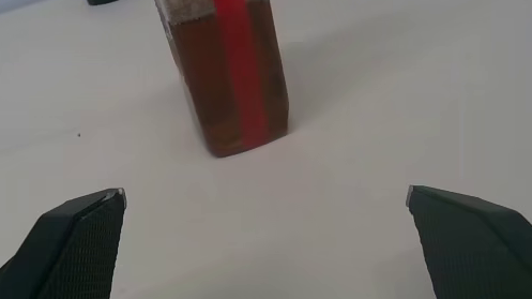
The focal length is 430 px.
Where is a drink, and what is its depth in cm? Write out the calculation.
Position in the image: (223, 76)
Endpoints: (164, 33), (272, 13)
Size in the image = √((272 - 164)² + (33 - 13)²) = 110 px
True size ≈ 4.3 cm
Depth = focal length × true size / size in the image = 430 × 4.3 / 110 = 16.8 cm
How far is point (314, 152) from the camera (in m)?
0.182
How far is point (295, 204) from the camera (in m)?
0.160
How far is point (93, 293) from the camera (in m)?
0.080
